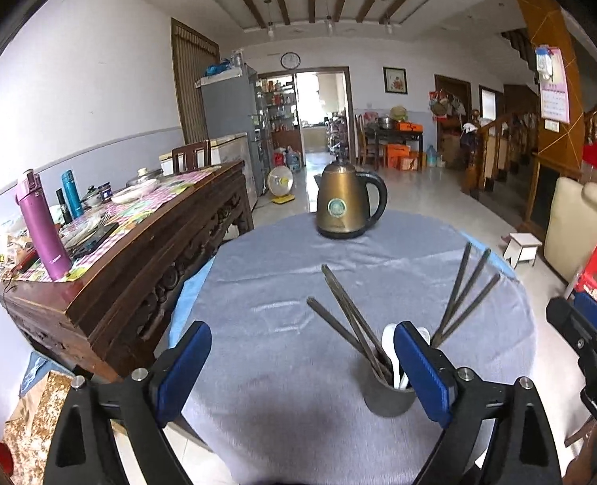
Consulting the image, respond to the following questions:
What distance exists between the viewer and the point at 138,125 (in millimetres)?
1497

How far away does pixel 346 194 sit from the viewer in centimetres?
66.6

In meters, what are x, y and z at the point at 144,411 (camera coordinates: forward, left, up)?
(0.050, 0.048, -0.051)

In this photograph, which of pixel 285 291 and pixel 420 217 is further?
pixel 420 217

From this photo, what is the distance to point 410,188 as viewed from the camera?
9.857 feet

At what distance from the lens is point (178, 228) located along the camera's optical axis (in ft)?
1.88

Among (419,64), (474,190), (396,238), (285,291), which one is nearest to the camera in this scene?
(285,291)

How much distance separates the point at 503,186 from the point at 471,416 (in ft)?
11.15

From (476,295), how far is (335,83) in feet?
15.93

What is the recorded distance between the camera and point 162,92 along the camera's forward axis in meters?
1.77

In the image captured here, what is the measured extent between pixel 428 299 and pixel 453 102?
5458 millimetres

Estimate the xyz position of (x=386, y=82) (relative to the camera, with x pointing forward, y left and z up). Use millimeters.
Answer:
(3776, -1700, 3180)

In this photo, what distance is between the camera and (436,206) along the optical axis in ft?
7.91

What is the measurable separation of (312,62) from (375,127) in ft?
5.90

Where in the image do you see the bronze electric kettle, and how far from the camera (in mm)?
(346,200), 670 mm

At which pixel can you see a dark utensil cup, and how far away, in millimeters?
[388,397], 220 millimeters

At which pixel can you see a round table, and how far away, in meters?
(285, 342), 0.411 meters

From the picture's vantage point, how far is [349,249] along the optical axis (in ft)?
2.18

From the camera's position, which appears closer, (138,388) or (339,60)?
(138,388)

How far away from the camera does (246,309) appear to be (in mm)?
493
